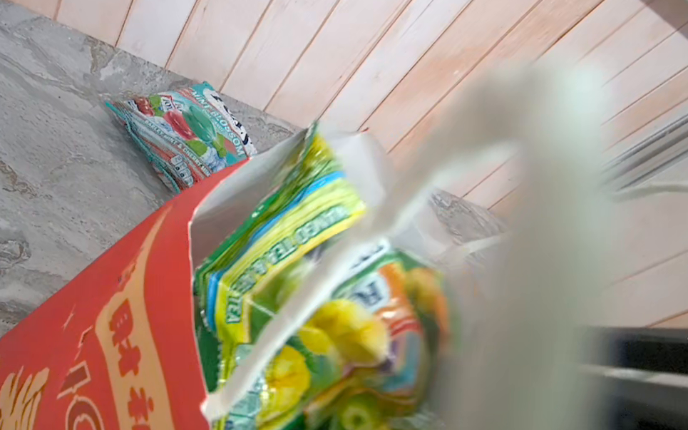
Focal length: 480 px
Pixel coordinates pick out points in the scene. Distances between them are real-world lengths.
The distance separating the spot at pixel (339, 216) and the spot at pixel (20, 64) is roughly 44 centimetres.
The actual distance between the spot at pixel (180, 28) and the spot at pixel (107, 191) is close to 22 centimetres.
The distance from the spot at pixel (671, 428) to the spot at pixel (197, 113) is 48 centimetres.
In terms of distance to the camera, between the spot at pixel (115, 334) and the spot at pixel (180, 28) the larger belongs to the spot at pixel (180, 28).
